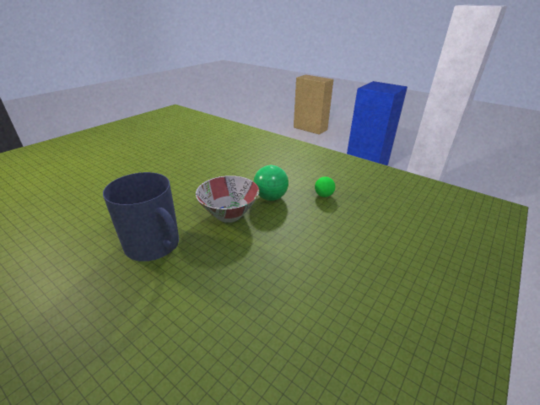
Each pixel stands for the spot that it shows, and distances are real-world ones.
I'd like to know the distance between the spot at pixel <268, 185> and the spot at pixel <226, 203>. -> 3.4 inches.
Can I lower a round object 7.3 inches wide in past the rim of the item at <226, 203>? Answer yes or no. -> No.
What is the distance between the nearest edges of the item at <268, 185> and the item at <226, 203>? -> 0.4 inches.
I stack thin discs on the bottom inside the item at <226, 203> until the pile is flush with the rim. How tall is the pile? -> 1.8 inches.
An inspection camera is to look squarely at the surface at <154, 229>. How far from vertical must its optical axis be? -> 89 degrees.
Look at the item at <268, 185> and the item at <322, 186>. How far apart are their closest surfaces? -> 2.1 inches.
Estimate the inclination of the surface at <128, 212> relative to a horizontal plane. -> 90 degrees.
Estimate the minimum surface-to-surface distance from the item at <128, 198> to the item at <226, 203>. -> 1.6 inches.
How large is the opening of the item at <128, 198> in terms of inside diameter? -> 3.4 inches.
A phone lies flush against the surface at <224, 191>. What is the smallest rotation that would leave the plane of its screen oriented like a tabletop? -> 57 degrees.
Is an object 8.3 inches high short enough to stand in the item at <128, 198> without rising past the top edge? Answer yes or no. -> No.
